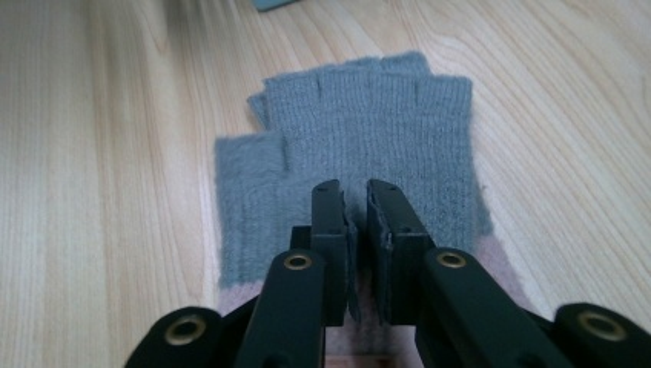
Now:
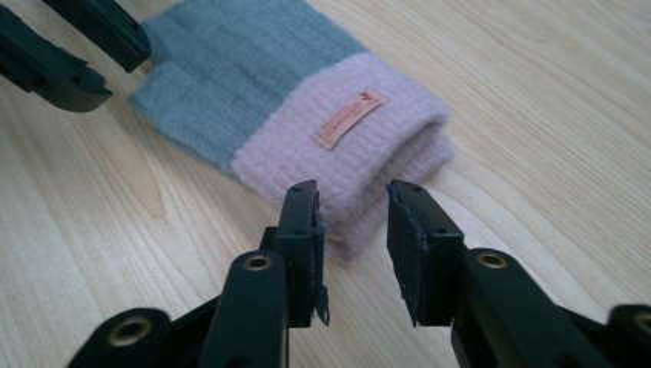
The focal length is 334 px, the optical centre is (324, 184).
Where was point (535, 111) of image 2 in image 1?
out of view
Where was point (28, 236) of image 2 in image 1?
[79, 270]
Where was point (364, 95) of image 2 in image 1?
hidden
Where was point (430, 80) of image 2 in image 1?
[557, 227]
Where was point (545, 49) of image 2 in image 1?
out of view
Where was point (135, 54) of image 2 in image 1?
moved
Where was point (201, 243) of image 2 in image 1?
hidden
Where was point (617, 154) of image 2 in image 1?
out of view
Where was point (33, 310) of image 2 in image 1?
[58, 352]
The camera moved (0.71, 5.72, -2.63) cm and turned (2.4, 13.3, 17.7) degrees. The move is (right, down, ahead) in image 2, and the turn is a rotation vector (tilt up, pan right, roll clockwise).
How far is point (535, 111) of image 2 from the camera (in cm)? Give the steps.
In image 1: out of view, so can't triangulate
Depth ≈ 18.2 cm
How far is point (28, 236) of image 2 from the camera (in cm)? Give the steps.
In image 1: (79, 270)
Lens distortion: small
Corrected for the turn = (79, 270) rotated by (-2.4, -13.3, -17.7) degrees = (-18, 409)
Shift in y = 409 − 236 = 173 px
Pixels from centre = 409 − 184 = 225 px
Depth = (focal length × move down − pixels from centre × move ahead) ÷ shift = (334 × 5.72 − 225 × (-2.63)) ÷ 173 = (1910.48 − (-591.75)) ÷ 173 = 2502.23 ÷ 173 = 14.5 cm
